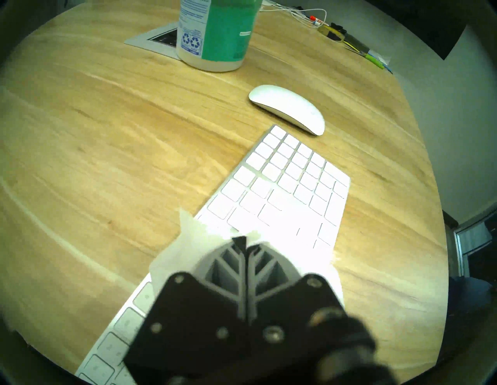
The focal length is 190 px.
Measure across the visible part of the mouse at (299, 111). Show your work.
Physical span ≈ 10.8 cm
Endpoints: (254, 88), (324, 124)
Span in the image = √((324 - 254)² + (124 - 88)²) = 79 px
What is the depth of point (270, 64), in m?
0.33
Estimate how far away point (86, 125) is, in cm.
16.3
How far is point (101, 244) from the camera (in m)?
0.12
